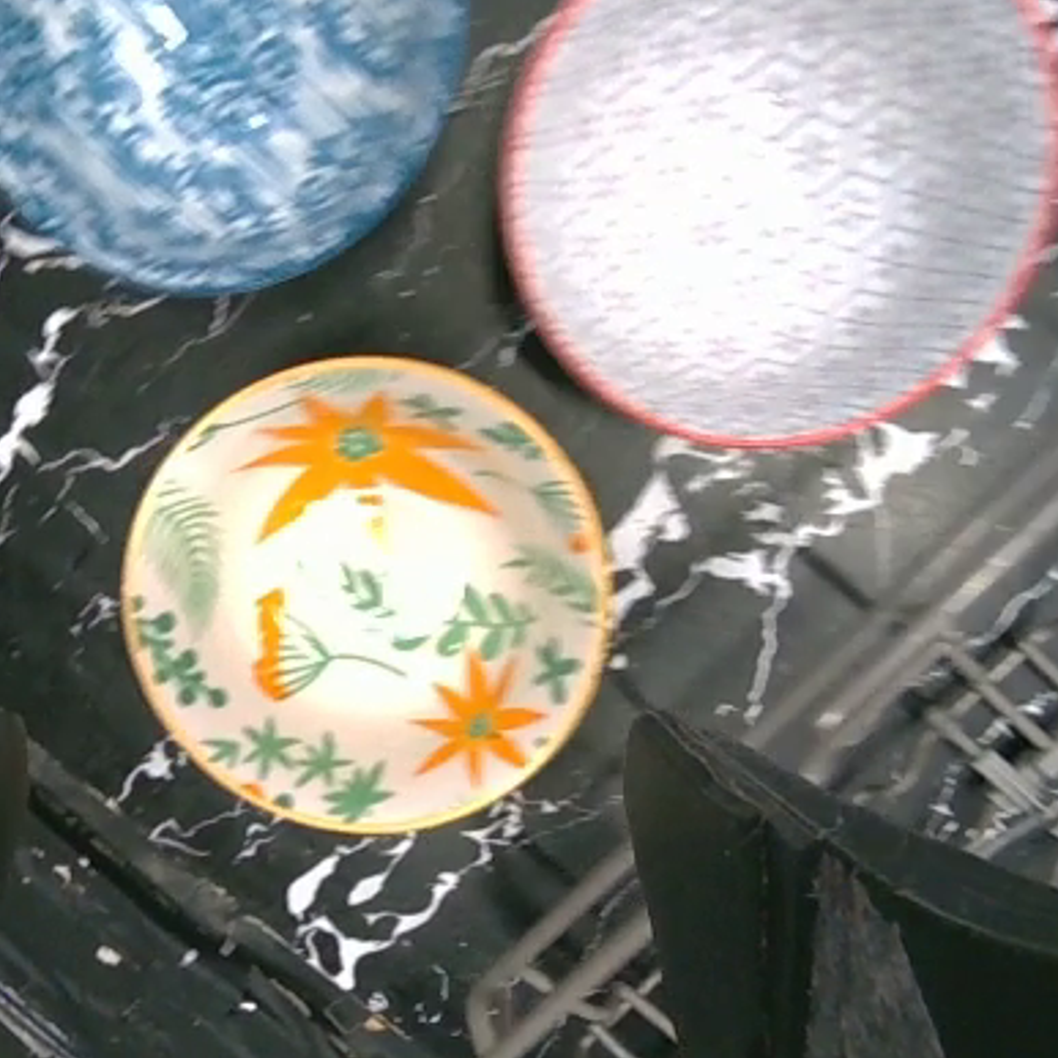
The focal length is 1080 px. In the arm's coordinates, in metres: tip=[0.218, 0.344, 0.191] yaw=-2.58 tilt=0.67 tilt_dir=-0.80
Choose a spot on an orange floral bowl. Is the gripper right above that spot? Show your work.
Orange floral bowl: pixel (367, 600)
Spot straight below the gripper: (431, 542)
Error right in the image ~ -0.018 m
Error up in the image ~ -0.018 m
Image right, in the arm's axes = (cos(yaw), sin(yaw)) = (cos(-2.58), sin(-2.58)) = (-0.846, -0.533)
Image up, in the arm's axes = (-sin(yaw), cos(yaw)) = (0.533, -0.846)
Move = error right * image right + error up * image up = -0.018 * (-0.846, -0.533) + (-0.018) * (0.533, -0.846) = (0.006, 0.025) m
Target = tip + move = (0.218, 0.344) + (0.006, 0.025) = (0.224, 0.369) m
Distance to move = sqrt(0.006**2 + 0.025**2) = 0.026 m
Lined up (within 0.02 m)? 0.026 >= 0.02, so no
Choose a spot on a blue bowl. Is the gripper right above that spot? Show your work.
Blue bowl: pixel (203, 113)
Spot straight below the gripper: (431, 542)
Error right in the image ~ -0.063 m
Error up in the image ~ 0.114 m
Image right, in the arm's axes = (cos(yaw), sin(yaw)) = (cos(-2.58), sin(-2.58)) = (-0.846, -0.533)
Image up, in the arm's axes = (-sin(yaw), cos(yaw)) = (0.533, -0.846)
Move = error right * image right + error up * image up = -0.063 * (-0.846, -0.533) + 0.114 * (0.533, -0.846) = (0.114, -0.063) m
Target = tip + move = (0.218, 0.344) + (0.114, -0.063) = (0.332, 0.281) m
Distance to move = sqrt(0.114**2 + (-0.063)**2) = 0.130 m
Lined up (within 0.02 m)? 0.130 >= 0.02, so no
